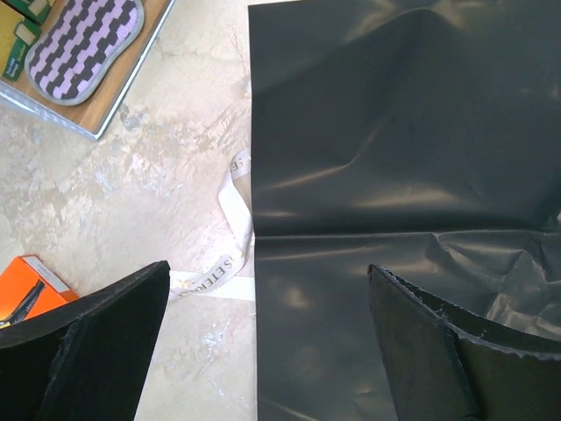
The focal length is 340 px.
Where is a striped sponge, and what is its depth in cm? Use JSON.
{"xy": [71, 59], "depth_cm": 37.0}
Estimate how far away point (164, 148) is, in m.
0.389
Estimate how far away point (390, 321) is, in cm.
11.7
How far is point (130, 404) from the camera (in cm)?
11.0
